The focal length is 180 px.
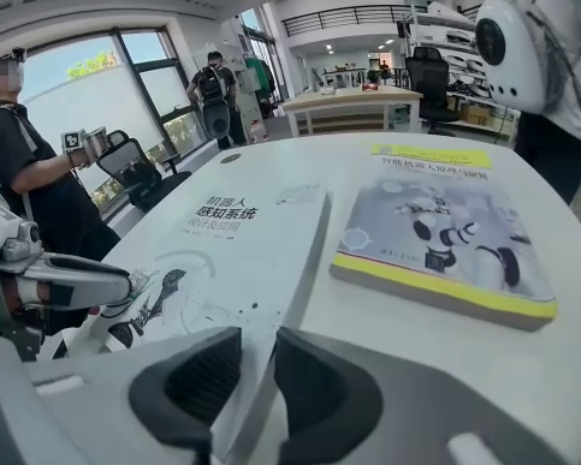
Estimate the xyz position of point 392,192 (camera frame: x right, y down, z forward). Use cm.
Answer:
(11.4, -4.4, 19.0)

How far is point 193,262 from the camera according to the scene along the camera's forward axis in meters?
0.176

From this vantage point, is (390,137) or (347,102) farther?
(347,102)

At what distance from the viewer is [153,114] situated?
5.576ft

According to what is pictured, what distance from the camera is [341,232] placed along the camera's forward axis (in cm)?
17.9

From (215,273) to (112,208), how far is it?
2.272m

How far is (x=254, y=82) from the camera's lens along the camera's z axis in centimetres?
251.6

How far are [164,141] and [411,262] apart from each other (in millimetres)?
2863

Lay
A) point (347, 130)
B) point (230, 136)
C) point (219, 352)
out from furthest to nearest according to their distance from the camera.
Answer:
1. point (347, 130)
2. point (230, 136)
3. point (219, 352)

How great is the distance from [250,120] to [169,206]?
3.001 meters

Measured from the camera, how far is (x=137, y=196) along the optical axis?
1296 mm

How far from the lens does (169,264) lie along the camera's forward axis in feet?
0.587

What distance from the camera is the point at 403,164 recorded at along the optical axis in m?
0.232

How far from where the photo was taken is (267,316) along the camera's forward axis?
0.128 metres

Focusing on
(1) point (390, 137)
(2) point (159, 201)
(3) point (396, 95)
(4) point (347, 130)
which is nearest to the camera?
(1) point (390, 137)

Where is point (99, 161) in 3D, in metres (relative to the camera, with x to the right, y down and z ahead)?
(-1.610, -0.647, 0.977)

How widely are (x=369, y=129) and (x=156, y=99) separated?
3185 millimetres

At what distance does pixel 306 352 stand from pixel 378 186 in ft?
0.629

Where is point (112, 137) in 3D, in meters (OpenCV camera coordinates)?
(-1.596, -0.918, 1.069)

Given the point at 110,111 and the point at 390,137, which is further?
the point at 110,111

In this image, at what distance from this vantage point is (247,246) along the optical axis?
7.12 inches

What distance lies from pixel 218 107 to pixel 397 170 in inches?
86.23

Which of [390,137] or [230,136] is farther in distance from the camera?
[230,136]
